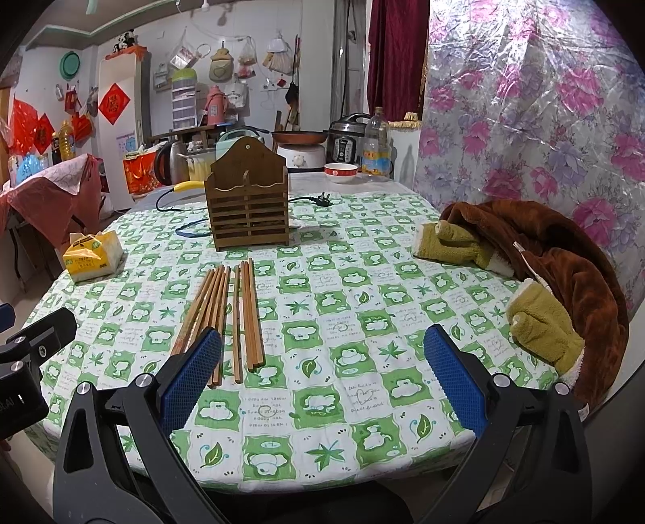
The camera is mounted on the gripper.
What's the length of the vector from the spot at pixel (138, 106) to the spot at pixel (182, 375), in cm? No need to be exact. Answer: 274
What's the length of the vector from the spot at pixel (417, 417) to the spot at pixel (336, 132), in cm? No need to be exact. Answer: 107
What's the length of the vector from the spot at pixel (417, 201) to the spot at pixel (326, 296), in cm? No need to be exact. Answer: 49
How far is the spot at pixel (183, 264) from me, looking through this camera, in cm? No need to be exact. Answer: 39
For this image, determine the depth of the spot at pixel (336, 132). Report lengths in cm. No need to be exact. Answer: 99
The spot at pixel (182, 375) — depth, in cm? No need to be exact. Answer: 7
